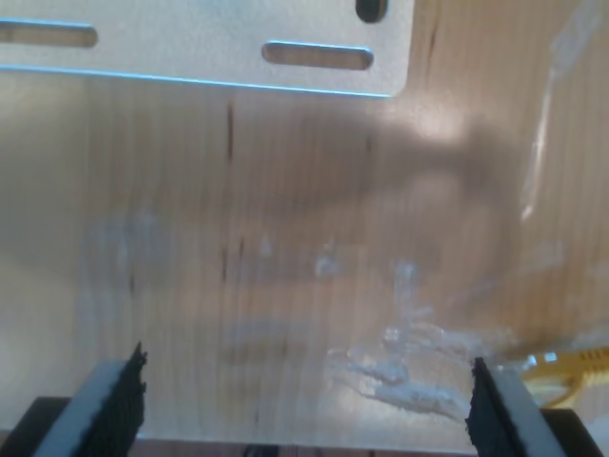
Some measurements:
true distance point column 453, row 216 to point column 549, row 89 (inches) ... 1.9
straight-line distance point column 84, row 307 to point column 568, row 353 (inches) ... 6.0
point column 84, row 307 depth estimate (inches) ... 7.0
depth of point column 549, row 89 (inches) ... 7.0
